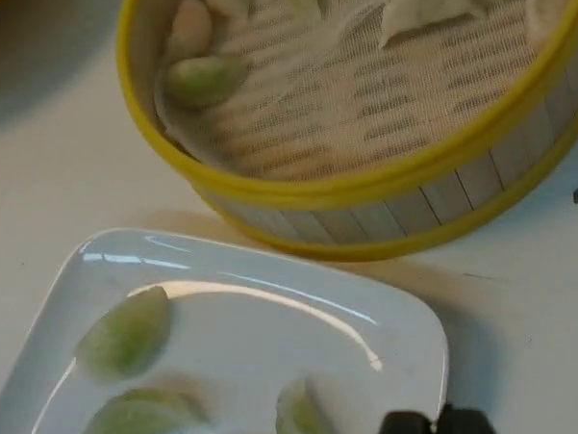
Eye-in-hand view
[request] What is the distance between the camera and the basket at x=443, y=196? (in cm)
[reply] 41.3 cm or so.
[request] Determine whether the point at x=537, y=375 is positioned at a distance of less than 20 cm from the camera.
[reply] Nope
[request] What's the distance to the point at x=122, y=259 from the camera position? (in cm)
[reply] Approximately 52.3 cm.
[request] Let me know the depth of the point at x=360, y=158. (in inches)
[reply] I'd estimate 17.9 in.
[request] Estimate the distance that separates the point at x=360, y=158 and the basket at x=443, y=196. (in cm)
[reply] It comes to 5.9 cm.
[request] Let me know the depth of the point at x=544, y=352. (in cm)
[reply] The depth is 39.8 cm.
